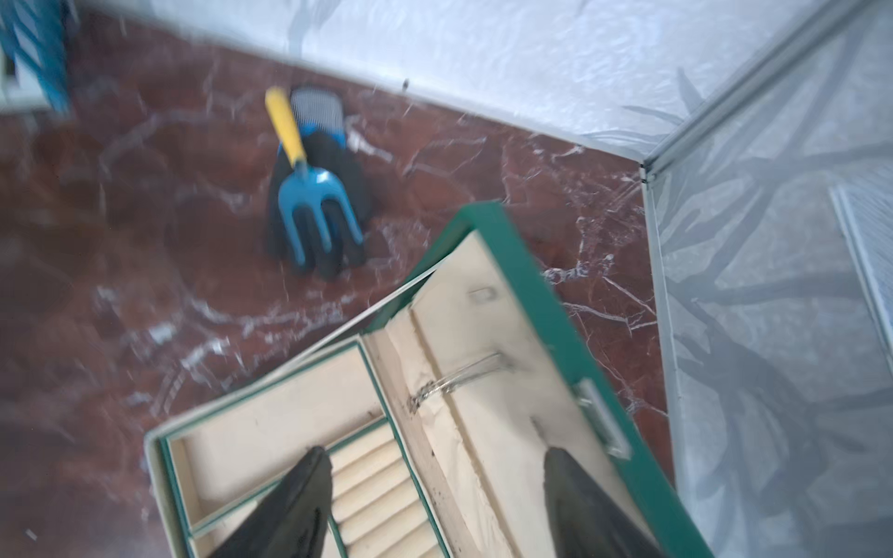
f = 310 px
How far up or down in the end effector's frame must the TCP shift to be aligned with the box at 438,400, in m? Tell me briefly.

Shift 0.098 m down.

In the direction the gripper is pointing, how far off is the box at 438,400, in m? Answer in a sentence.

The approach depth from the fingertips to the box at 438,400 is about 0.117 m.

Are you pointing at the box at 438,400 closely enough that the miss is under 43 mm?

No.

